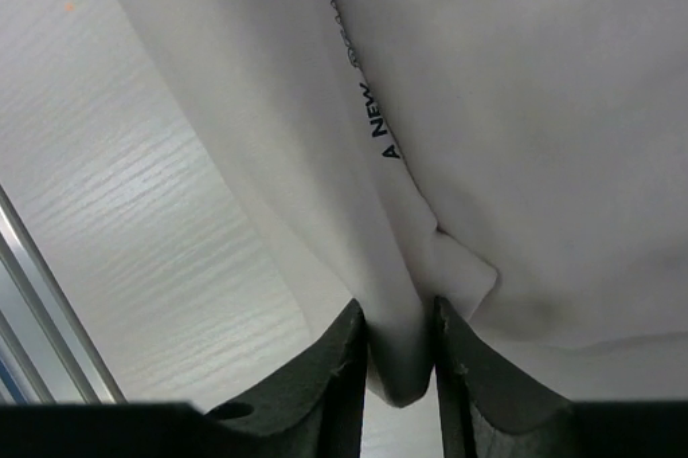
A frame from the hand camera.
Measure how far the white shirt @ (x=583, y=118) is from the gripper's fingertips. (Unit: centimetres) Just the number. 7.2
